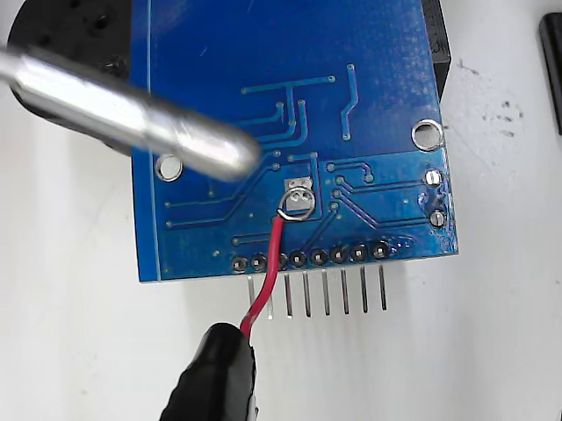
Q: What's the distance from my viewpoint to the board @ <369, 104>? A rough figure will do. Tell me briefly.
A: Approximately 6 in.
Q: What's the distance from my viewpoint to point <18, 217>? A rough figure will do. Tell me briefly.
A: Approximately 10 in.
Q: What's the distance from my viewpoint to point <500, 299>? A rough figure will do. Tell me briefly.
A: Approximately 9 in.
